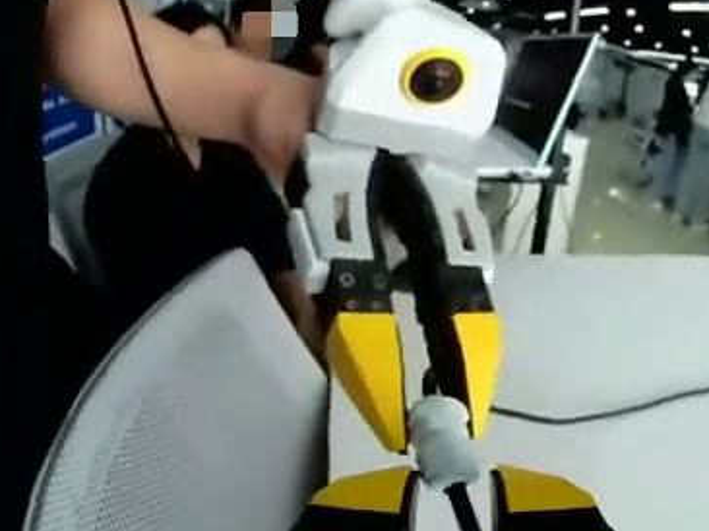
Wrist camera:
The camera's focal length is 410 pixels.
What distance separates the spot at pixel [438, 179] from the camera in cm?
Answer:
It's roughly 19.1 centimeters from the lens.
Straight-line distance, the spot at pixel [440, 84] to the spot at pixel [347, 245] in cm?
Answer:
It's about 7.9 centimeters.
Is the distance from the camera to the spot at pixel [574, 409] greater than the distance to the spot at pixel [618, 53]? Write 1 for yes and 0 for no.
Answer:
0
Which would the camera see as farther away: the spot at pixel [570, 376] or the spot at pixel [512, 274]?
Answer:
It would be the spot at pixel [512, 274].
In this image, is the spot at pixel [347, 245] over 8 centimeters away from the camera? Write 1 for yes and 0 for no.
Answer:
1
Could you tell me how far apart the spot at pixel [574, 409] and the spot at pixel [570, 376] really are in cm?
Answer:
Estimated: 5.2 centimeters.
